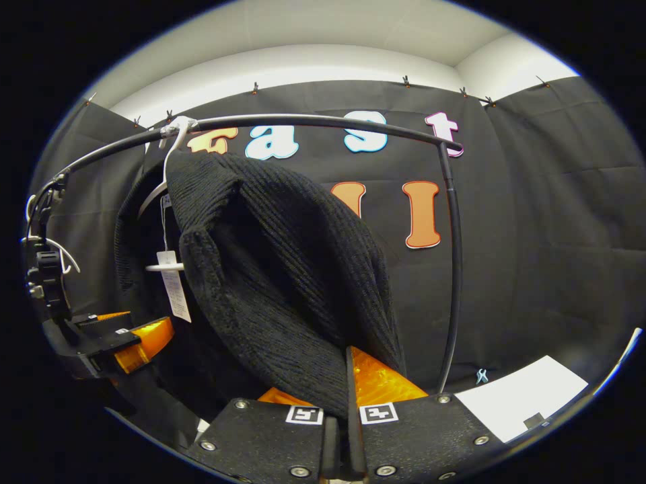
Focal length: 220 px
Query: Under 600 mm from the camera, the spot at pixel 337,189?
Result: nope
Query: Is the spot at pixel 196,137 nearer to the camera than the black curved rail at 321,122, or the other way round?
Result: black curved rail at 321,122
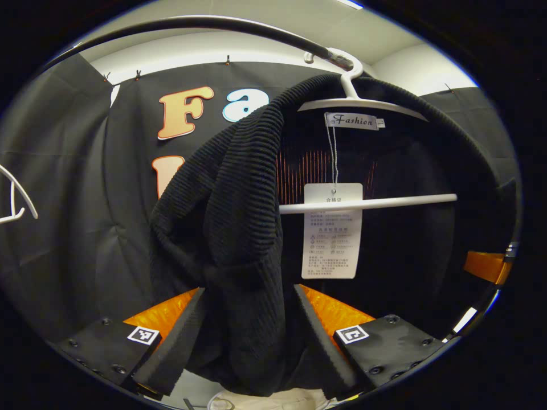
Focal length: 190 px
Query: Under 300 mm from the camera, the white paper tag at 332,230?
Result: yep
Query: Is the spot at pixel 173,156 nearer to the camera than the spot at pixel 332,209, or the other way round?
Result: spot at pixel 332,209
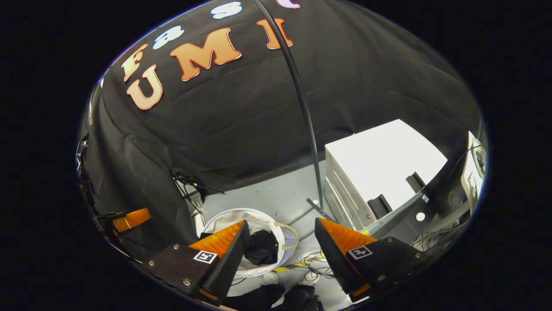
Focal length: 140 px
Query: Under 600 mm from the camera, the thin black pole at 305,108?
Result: yep
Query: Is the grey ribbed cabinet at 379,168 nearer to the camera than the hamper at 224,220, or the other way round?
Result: grey ribbed cabinet
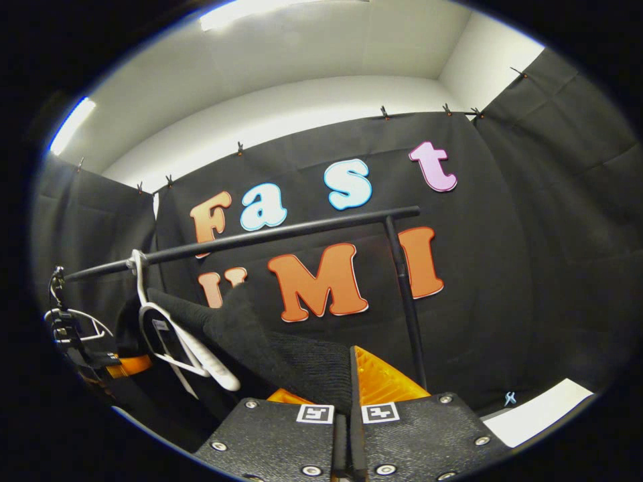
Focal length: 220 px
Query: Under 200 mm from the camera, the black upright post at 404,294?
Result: nope
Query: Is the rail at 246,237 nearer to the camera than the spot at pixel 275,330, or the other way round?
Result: rail at 246,237
